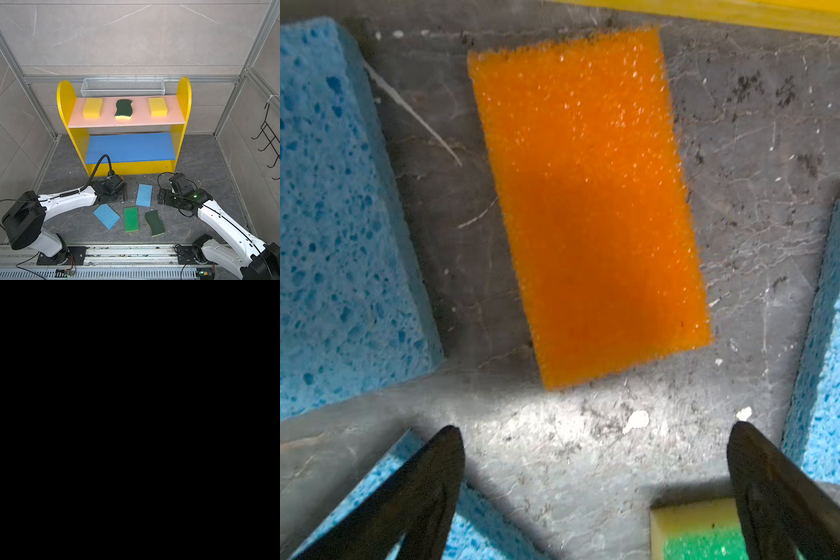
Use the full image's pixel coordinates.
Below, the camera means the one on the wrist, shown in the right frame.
50 mm of clearance, enough for the orange sponge at (589, 205)? Return a boolean. false
